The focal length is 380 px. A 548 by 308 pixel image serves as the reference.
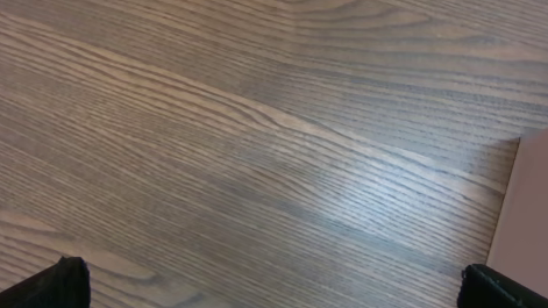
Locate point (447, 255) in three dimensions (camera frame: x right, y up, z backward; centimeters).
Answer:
(13.5, -7.9, -29.3)

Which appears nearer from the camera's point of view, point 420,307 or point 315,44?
point 420,307

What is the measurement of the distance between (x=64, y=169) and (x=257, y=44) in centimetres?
20.1

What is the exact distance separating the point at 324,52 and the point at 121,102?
18.4cm

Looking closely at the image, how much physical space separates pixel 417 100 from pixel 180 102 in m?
0.20

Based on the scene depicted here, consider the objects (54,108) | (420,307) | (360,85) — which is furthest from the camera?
(54,108)

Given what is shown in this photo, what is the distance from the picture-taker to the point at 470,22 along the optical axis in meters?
0.32

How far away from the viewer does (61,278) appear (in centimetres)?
8.4

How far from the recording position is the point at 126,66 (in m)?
0.34

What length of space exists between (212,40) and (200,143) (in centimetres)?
9.5

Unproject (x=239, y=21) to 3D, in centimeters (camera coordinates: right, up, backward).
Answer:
(-3.1, 12.0, -33.8)

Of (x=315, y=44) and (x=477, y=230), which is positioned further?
(x=315, y=44)

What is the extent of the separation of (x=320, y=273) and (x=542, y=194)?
16.4 cm

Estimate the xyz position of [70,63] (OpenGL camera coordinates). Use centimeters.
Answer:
(-18.7, 8.4, -34.6)

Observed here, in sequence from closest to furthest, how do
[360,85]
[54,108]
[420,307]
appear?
[420,307], [360,85], [54,108]

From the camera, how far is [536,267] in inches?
8.80

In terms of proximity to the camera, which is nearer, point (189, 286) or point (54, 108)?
point (189, 286)

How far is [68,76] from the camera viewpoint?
34.4 centimetres

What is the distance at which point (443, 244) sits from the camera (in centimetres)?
29.4

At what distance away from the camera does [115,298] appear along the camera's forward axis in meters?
0.31

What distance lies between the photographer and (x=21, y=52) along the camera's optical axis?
0.35 meters

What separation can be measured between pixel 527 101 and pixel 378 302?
204 mm

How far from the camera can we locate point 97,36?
1.141 feet
